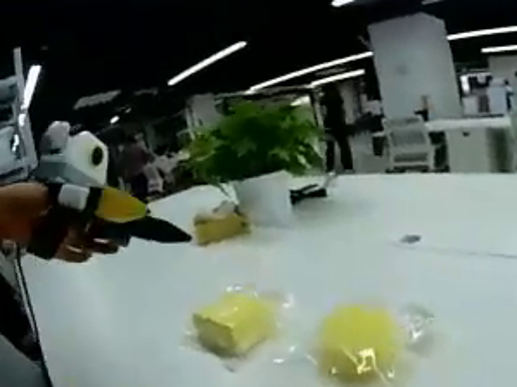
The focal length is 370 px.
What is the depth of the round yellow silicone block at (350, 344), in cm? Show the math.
Actual size ≈ 8.0 cm
Endpoints: (319, 344), (402, 344)
Apparent size = 402 − 319 = 83 px
Depth = focal length × actual size ÷ apparent size = 370 × 8.0 ÷ 83 = 35.7 cm
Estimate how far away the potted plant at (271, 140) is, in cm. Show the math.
Actual size ≈ 25.3 cm
Endpoints: (234, 189), (294, 111)
Apparent size = √((294 − 234)² + (189 − 111)²) = 98 px
Depth = focal length × actual size ÷ apparent size = 370 × 25.3 ÷ 98 = 95.5 cm
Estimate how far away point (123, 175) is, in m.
5.168
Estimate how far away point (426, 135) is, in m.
3.268
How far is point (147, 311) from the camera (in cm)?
57.7
